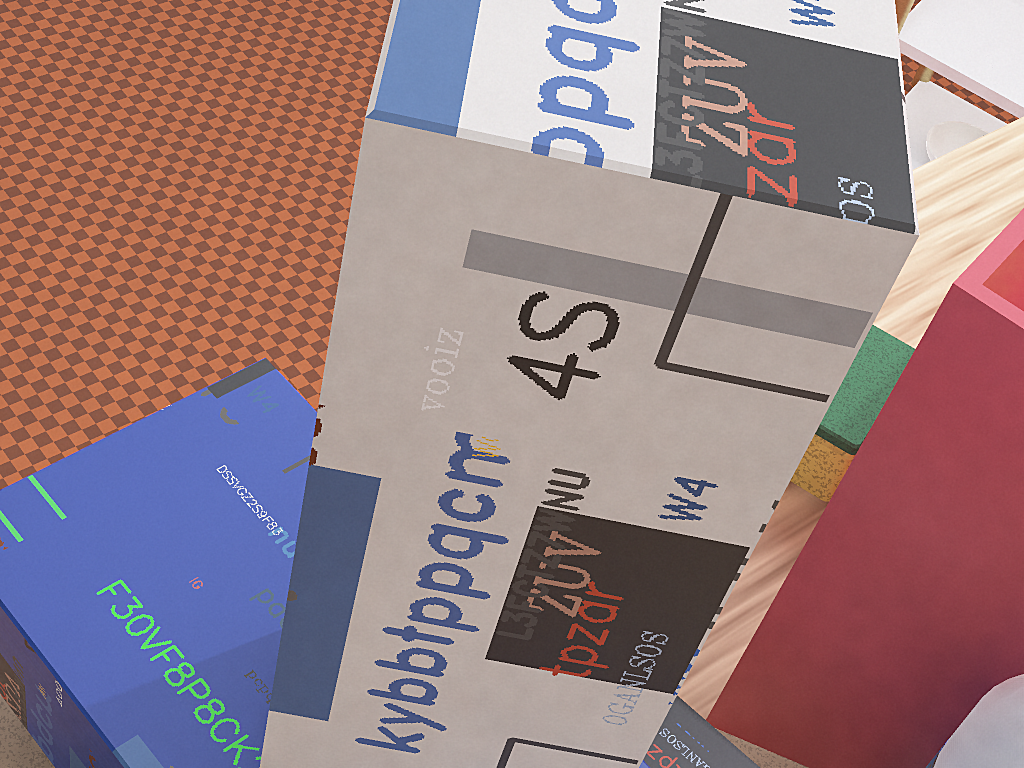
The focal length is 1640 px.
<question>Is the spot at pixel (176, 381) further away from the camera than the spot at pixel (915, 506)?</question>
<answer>Yes</answer>
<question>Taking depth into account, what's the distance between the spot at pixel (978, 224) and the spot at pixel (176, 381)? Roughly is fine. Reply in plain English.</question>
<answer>approx 97 centimetres</answer>
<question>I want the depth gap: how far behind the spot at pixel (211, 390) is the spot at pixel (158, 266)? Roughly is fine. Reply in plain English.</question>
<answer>123 centimetres farther.</answer>
